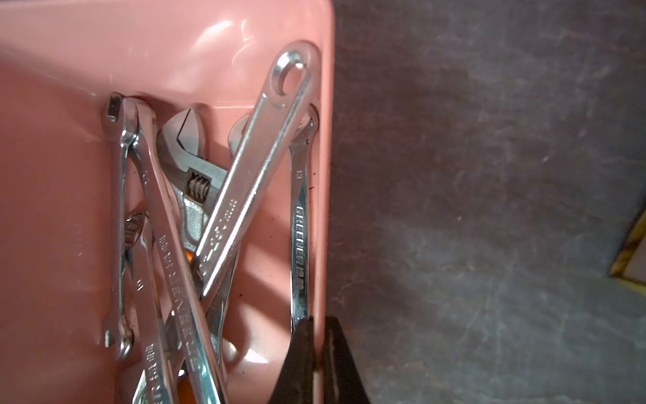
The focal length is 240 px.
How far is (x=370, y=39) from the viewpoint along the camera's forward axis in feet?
0.53

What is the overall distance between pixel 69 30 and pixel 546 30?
0.26m

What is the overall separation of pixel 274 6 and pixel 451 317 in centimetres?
18.9

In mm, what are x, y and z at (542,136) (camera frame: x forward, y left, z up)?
(156, -140, 39)

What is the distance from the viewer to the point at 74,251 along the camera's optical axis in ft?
0.45

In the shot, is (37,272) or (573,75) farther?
(573,75)

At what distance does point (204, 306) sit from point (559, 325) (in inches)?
8.48

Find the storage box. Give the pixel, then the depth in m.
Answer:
(52, 97), 0.126 m

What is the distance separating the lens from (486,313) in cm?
16.1

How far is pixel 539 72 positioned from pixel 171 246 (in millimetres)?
242

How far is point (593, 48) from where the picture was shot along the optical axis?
153 millimetres

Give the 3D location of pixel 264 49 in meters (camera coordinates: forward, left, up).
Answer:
(0.112, 0.028, 0.067)

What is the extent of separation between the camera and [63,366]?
0.13 m

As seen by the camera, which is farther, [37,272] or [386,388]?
[386,388]

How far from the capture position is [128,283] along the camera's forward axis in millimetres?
154

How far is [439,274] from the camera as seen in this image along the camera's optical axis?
6.39 inches

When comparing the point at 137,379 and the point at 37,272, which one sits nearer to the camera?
the point at 37,272

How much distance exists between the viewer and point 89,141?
5.65 inches
